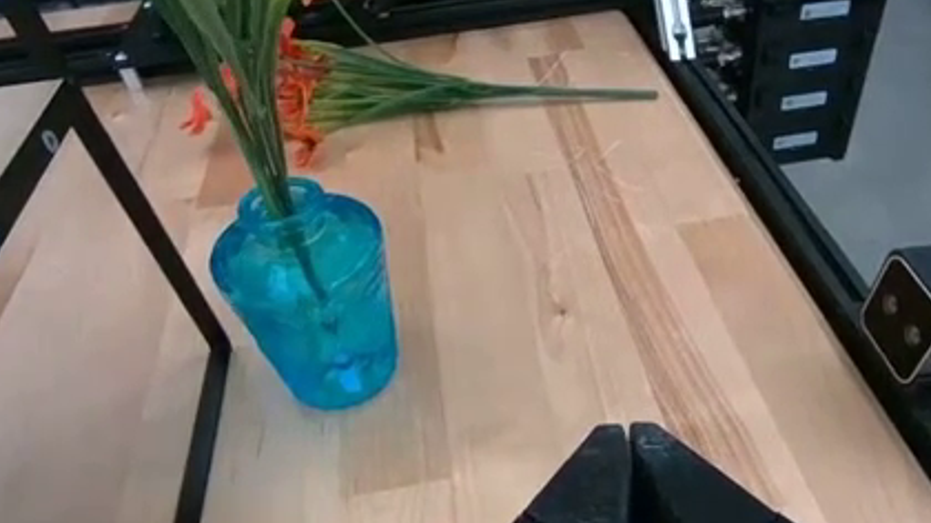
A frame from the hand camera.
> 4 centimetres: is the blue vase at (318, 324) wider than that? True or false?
true
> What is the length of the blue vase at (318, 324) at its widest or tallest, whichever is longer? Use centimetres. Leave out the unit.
10.6
